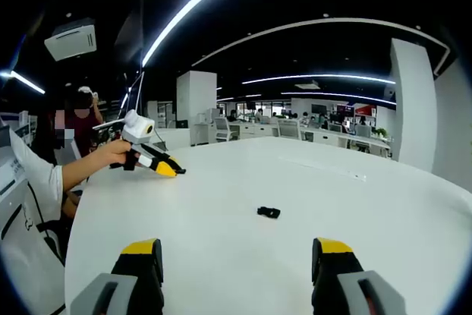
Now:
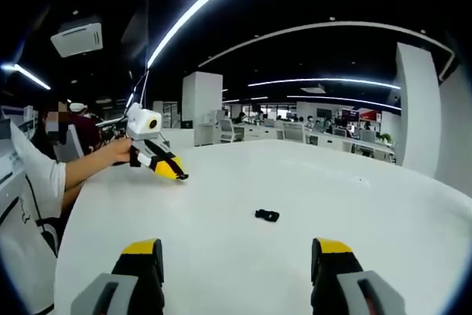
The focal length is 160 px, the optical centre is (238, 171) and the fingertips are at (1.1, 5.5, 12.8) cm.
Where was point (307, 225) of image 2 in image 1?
[306, 221]
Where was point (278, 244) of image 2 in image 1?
[279, 240]
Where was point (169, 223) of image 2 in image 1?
[168, 221]
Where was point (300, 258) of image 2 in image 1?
[299, 255]
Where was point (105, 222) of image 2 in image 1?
[109, 223]
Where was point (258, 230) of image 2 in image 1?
[258, 228]
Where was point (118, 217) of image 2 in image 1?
[122, 218]
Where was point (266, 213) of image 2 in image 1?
[267, 210]
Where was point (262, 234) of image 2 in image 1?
[262, 232]
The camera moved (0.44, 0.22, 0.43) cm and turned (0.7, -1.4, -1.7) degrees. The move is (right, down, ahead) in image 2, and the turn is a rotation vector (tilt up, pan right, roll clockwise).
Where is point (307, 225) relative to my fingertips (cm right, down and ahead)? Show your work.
Same point in image 1: (306, 221)
Lens distortion: too large to triangulate
Depth by eye ≈ 19.3 cm
Right of the camera ≈ 9.4 cm
Down from the camera ≈ 7.2 cm
From the fingertips = (right, down, depth) − fingertips = (9.4, 7.2, 19.3) − (1.1, 5.5, 12.8) = (8.3, 1.7, 6.5) cm
Is that point where the fingertips would close? no
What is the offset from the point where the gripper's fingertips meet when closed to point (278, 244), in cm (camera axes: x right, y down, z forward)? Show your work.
Same point in image 1: (279, 240)
Lens distortion: small
Without the rotation = (279, 240) rotated by (-0.7, 1.4, 1.7) degrees = (281, 244)
Parallax in x = 281 − 278 = 3 px, too small to triangulate
Depth by eye ≈ 16.2 cm
Right of the camera ≈ 4.5 cm
Down from the camera ≈ 8.2 cm
From the fingertips = (right, down, depth) − fingertips = (4.5, 8.2, 16.2) − (1.1, 5.5, 12.8) = (3.4, 2.7, 3.4) cm
Is that point where the fingertips would close? no
